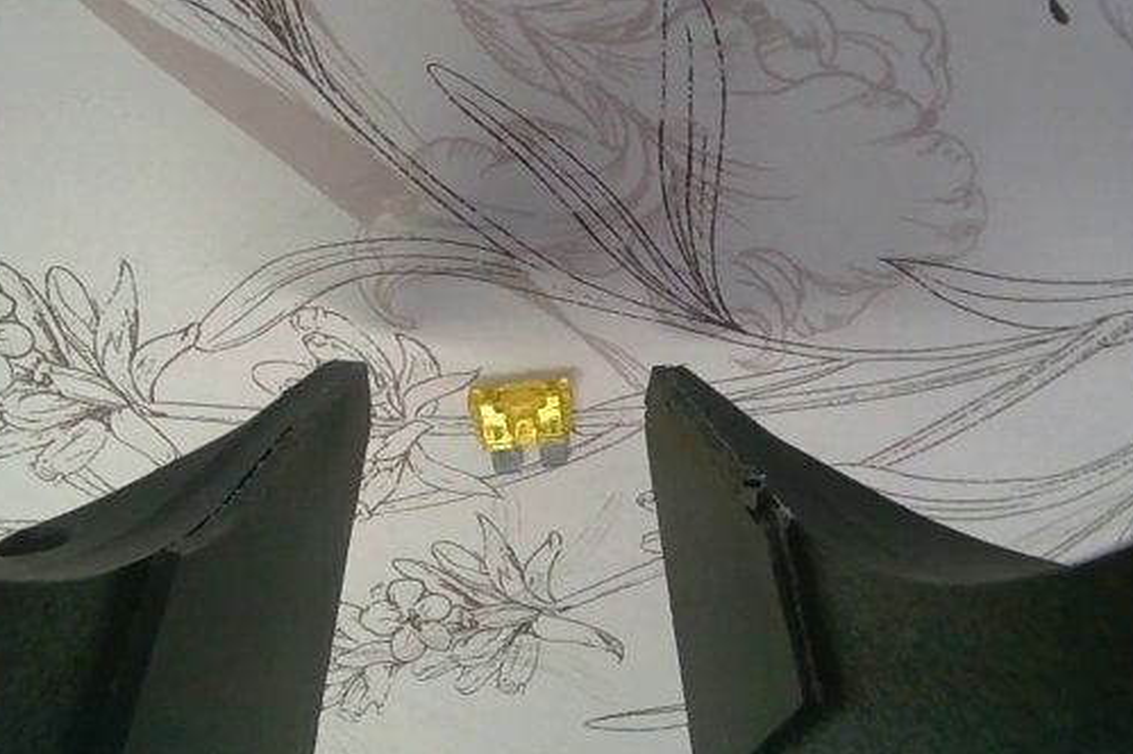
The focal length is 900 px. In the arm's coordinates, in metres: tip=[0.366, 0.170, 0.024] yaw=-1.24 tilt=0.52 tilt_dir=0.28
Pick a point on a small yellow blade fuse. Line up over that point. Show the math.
Small yellow blade fuse: pixel (525, 412)
Going straight down, the gripper lands at: (487, 344)
Error right in the image ≈ 0.007 m
Error up in the image ≈ -0.013 m
Image right, in the arm's axes = (cos(yaw), sin(yaw)) = (cos(-1.24), sin(-1.24)) = (0.325, -0.946)
Image up, in the arm's axes = (-sin(yaw), cos(yaw)) = (0.946, 0.325)
Move = error right × image right + error up × image up = 0.007 × (0.325, -0.946) + (-0.013) × (0.946, 0.325) = (-0.010, -0.011) m
Goal = tip + move = (0.366, 0.170) + (-0.010, -0.011) = (0.356, 0.159) m
Distance to move = √((-0.010)² + (-0.011)²) = 0.015 m
Lined up to begin with (within 0.02 m)? 0.015 < 0.02, so yes
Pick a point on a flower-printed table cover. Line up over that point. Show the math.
Flower-printed table cover: pixel (793, 64)
Going straight down, the gripper lands at: (487, 344)
Error right in the image ≈ 0.050 m
Error up in the image ≈ 0.050 m
Image right, in the arm's axes = (cos(yaw), sin(yaw)) = (cos(-1.24), sin(-1.24)) = (0.325, -0.946)
Image up, in the arm's axes = (-sin(yaw), cos(yaw)) = (0.946, 0.325)
Move = error right × image right + error up × image up = 0.050 × (0.325, -0.946) + 0.050 × (0.946, 0.325) = (0.064, -0.031) m
Goal = tip + move = (0.366, 0.170) + (0.064, -0.031) = (0.430, 0.139) m
Distance to move = √(0.064² + (-0.031)²) = 0.071 m
Lined up to begin with (within 0.02 m)? 0.071 ≥ 0.02, so no
